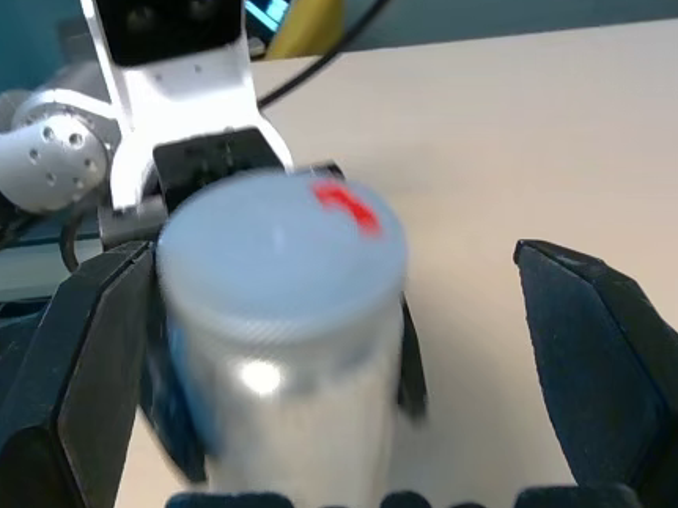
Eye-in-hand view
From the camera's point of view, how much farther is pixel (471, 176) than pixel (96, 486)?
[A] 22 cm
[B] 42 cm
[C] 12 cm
B
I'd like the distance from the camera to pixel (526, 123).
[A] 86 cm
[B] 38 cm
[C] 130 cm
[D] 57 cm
D
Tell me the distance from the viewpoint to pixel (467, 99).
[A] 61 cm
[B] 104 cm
A
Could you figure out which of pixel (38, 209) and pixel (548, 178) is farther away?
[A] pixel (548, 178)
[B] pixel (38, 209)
A
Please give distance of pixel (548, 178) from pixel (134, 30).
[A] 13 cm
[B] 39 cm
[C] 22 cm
B
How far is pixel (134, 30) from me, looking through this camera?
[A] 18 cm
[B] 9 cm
A
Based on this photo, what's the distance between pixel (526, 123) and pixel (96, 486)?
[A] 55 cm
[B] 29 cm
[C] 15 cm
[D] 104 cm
A
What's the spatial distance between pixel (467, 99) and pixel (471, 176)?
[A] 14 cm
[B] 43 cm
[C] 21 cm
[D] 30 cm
A
